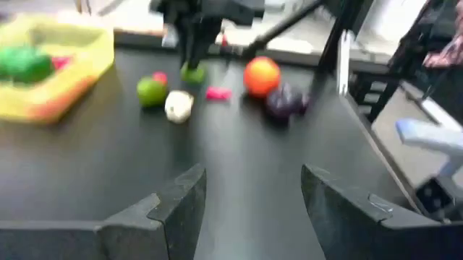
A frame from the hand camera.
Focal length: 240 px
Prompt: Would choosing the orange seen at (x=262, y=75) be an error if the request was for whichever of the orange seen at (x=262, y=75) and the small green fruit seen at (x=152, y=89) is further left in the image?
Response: yes

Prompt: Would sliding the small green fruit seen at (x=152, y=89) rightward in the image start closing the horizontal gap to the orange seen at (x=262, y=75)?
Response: yes

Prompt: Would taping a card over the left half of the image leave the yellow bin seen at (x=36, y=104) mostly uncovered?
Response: no

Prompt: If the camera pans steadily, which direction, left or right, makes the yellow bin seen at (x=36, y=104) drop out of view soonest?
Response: right

